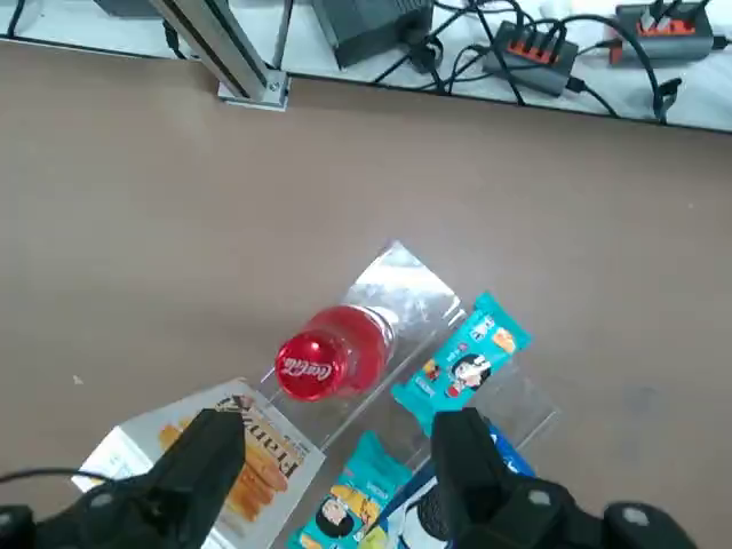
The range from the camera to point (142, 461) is 21.2 centimetres.
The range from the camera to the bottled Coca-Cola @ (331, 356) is 17.8 centimetres.
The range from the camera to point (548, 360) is 49.0 centimetres.
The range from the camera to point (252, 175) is 53.6 centimetres.
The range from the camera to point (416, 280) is 35.9 centimetres.
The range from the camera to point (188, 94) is 55.1 centimetres.
